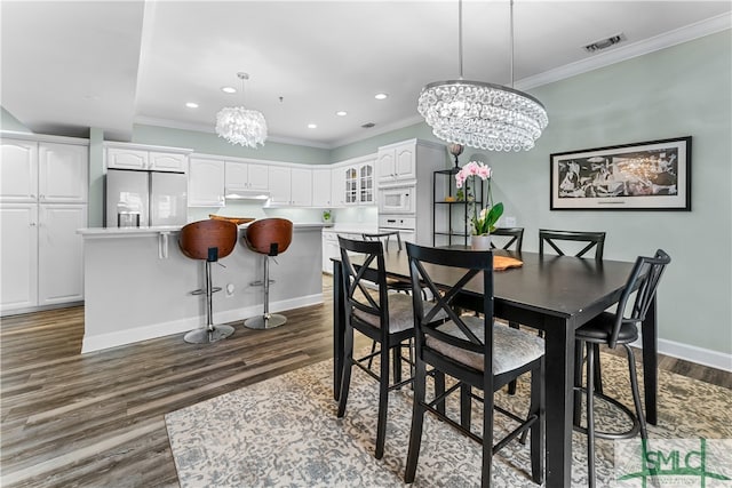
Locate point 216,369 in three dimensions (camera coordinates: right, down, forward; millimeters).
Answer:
(-1107, 933, 2555)

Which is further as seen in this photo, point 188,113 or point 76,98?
point 188,113

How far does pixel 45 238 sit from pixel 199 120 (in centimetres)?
256

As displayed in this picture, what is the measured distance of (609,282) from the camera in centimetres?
162

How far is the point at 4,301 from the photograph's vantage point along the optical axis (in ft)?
12.9

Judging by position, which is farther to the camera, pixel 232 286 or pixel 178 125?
pixel 178 125

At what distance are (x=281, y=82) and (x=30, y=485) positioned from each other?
377 centimetres

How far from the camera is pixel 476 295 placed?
1.37m

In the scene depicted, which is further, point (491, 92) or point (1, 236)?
point (1, 236)

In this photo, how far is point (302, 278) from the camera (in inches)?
167

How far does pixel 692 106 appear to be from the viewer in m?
2.71

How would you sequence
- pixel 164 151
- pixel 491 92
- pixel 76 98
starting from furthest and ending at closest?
pixel 164 151 > pixel 76 98 > pixel 491 92

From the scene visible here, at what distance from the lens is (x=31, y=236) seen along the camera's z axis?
4.05 metres

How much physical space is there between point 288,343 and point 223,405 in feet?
3.29

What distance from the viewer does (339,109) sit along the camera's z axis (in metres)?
4.88

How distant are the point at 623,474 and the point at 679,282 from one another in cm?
208

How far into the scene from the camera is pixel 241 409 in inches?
80.4

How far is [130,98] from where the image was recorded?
11.1 ft

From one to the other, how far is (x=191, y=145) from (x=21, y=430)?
4.72 metres

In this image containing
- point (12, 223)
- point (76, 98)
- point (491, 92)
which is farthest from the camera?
point (12, 223)

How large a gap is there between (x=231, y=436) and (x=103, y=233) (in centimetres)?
208

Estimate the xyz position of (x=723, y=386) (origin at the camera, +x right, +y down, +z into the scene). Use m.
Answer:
(2.39, 0.96, 2.30)

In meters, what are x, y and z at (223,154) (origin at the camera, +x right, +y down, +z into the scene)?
(-2.46, -1.54, 5.95)
